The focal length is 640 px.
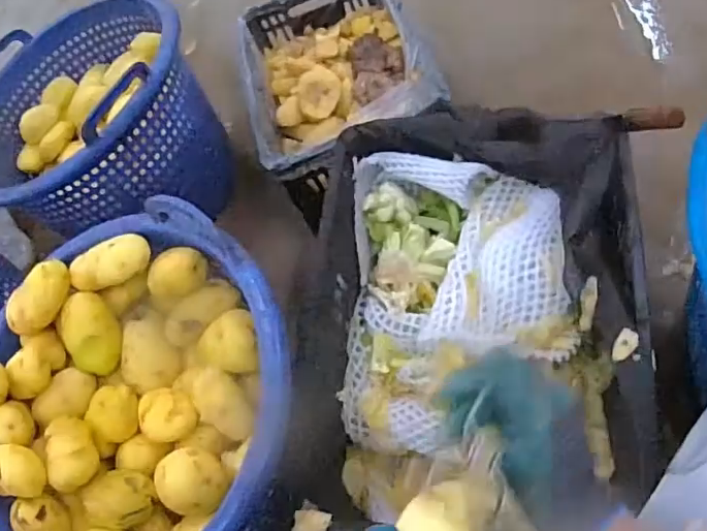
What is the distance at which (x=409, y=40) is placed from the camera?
36.77 inches

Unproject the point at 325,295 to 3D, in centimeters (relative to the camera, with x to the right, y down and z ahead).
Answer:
(-3.2, 3.4, 73.2)

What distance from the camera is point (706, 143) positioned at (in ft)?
1.86

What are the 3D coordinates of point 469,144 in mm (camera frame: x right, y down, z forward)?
(124, -132, 671)

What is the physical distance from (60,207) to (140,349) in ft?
1.12

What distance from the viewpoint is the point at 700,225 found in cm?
53.7

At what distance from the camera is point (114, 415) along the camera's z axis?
67.5cm

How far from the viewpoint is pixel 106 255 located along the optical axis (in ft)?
2.27

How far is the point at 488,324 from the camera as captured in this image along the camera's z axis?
69.2cm

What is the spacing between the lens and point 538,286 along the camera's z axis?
0.67 metres

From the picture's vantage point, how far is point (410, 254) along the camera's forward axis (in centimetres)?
74.1

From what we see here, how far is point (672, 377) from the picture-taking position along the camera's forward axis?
78.9 cm

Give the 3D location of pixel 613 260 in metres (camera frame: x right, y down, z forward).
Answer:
(0.261, -0.011, 0.605)
